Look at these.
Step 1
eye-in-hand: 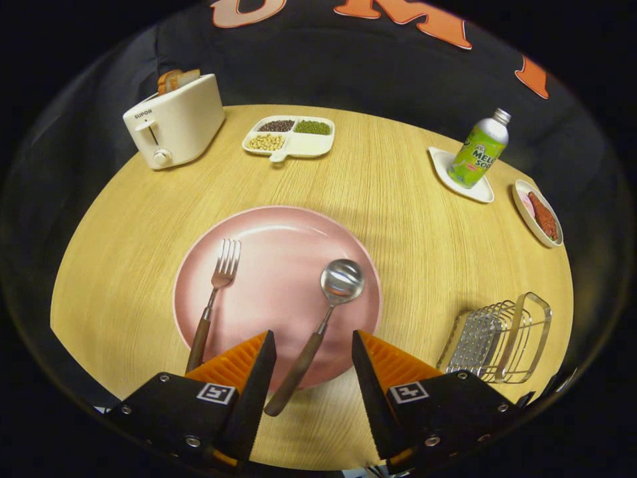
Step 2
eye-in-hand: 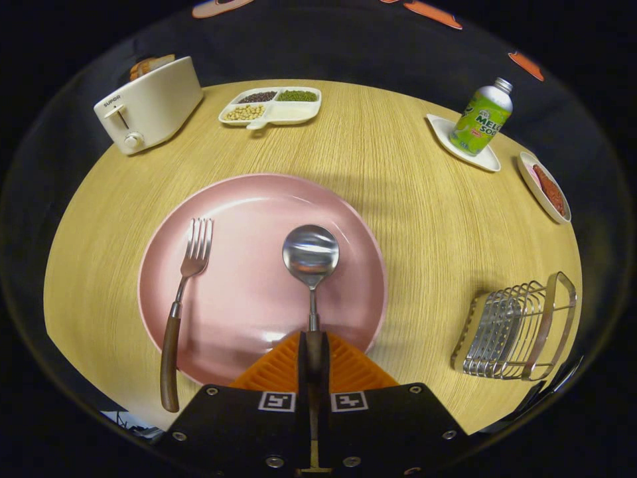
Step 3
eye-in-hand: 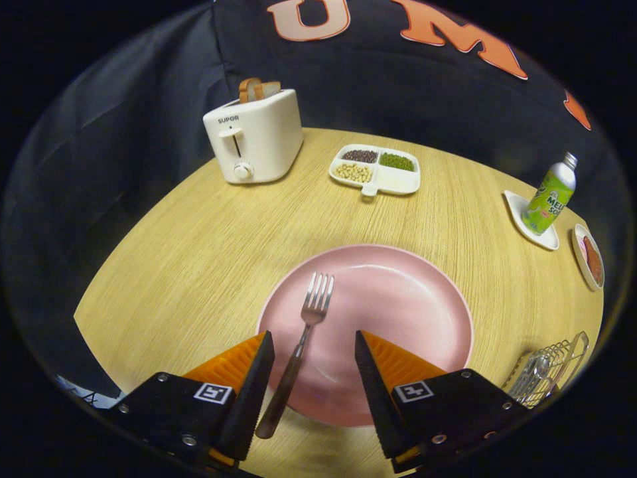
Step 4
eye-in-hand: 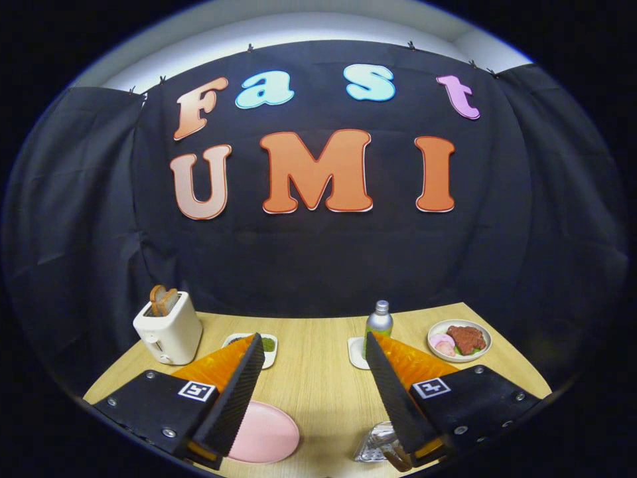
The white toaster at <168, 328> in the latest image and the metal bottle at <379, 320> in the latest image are 48.1 cm apart.
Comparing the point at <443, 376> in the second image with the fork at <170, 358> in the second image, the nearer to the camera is the fork at <170, 358> in the second image.
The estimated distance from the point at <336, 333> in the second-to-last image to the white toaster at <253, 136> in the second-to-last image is 31.8 cm.
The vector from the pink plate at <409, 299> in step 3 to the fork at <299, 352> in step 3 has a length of 12.8 cm.
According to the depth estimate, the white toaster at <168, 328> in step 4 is 37.4 cm from the camera.
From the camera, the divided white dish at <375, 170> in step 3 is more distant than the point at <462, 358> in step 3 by 22.6 cm.
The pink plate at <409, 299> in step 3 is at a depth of 20.8 cm.
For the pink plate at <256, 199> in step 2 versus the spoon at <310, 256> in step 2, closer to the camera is the spoon.
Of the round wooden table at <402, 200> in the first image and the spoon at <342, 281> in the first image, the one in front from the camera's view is the spoon.
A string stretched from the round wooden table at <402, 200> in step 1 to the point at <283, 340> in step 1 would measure 26.8 cm.
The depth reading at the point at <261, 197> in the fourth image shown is 71.8 cm.
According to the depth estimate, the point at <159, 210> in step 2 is 20.8 cm from the camera.
